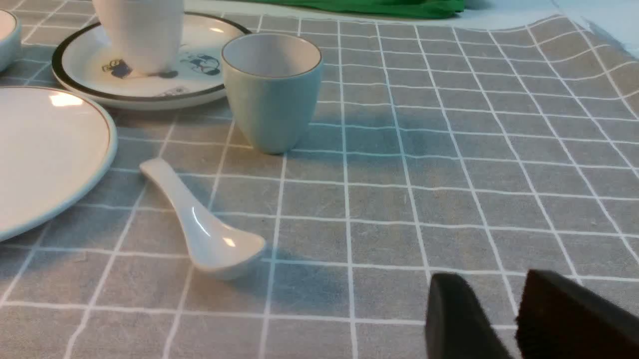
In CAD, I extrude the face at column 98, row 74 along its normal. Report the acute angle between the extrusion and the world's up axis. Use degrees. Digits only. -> 9
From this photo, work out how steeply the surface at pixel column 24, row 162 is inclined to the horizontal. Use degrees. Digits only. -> 0
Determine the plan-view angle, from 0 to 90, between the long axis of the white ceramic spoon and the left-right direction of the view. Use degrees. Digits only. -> 46
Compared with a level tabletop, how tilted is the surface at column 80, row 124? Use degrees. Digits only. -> 24
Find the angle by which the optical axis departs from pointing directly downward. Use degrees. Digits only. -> 49
